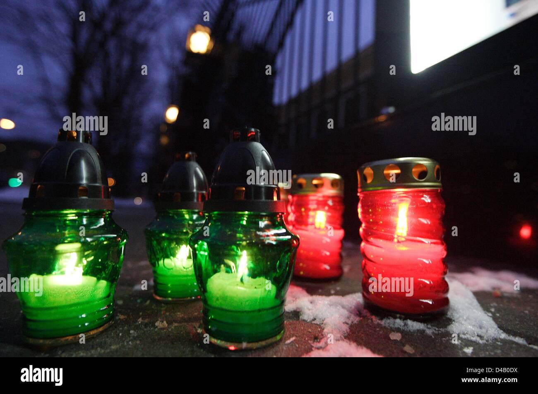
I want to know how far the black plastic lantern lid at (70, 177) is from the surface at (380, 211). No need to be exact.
Around 263 millimeters, point to point.

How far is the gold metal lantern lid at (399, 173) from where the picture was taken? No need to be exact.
The gold metal lantern lid at (399, 173) sits about 295 millimeters away.

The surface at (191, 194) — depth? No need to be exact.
I'd say 326 millimeters.

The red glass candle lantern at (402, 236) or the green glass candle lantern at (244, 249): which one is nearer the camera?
Should be the green glass candle lantern.

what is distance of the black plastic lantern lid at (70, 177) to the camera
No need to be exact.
Estimated at 245 millimeters.

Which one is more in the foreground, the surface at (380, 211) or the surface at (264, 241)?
The nearer one is the surface at (264, 241).

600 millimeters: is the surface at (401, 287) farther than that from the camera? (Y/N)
N

